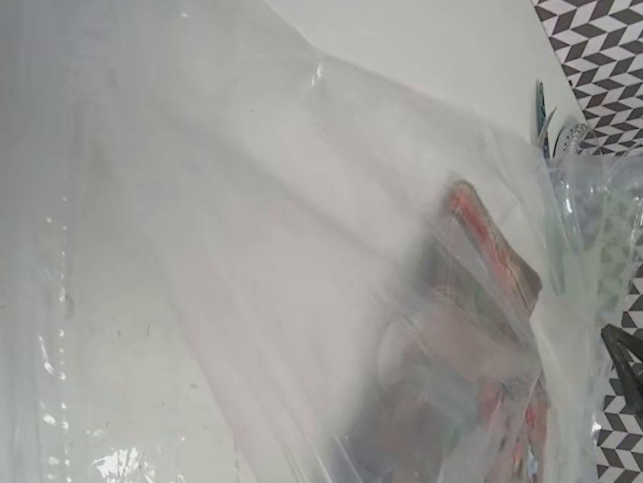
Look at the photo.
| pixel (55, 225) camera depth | 0.192 metres |
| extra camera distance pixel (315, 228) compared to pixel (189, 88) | 0.063 metres |
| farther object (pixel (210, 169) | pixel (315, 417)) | Pixel (315, 417) |
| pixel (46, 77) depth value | 0.194 metres |
